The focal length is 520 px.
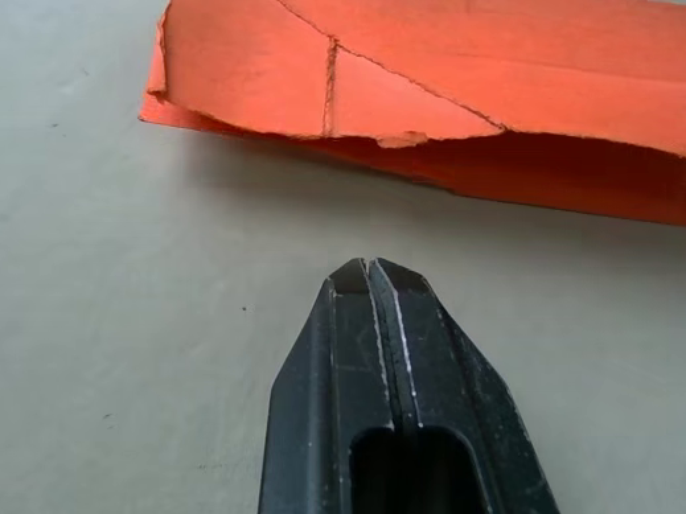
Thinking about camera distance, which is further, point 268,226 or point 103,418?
point 268,226

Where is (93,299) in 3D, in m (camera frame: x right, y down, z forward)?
(-0.047, 0.008, 0.096)

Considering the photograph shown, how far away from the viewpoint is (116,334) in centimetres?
9.3

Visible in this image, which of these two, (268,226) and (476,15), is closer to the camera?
(268,226)

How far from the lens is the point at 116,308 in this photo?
0.10 m

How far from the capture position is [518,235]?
0.364ft

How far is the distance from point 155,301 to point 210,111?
4.0cm

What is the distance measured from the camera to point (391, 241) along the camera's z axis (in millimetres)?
108

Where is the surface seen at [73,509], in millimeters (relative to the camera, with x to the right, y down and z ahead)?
(-42, 39, 79)

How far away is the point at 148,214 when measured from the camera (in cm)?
10.6

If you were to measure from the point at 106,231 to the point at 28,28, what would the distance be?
2.56 inches

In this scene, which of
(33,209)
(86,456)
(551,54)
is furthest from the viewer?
(551,54)

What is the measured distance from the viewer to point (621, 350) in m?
0.10

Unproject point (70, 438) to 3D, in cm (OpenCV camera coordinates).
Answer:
(-4.5, 3.0, 8.4)

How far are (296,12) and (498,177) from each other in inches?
2.45

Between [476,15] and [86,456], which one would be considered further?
[476,15]

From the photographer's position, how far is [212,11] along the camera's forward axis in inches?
4.67

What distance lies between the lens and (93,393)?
88 mm

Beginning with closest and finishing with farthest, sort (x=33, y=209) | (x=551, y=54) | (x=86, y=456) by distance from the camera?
1. (x=86, y=456)
2. (x=33, y=209)
3. (x=551, y=54)

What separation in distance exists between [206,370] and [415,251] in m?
0.05

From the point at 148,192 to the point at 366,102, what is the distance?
0.164 feet

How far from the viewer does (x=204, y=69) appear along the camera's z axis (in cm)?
11.0

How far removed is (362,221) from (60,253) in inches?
2.39
